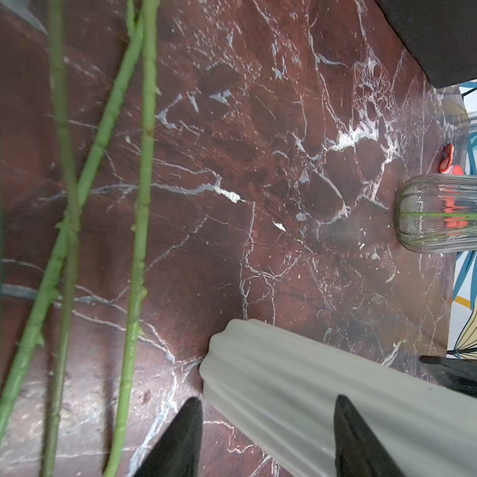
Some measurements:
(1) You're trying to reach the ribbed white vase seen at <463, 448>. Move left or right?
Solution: Right
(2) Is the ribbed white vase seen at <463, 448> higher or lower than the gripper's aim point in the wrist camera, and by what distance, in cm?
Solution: 0.5 cm down
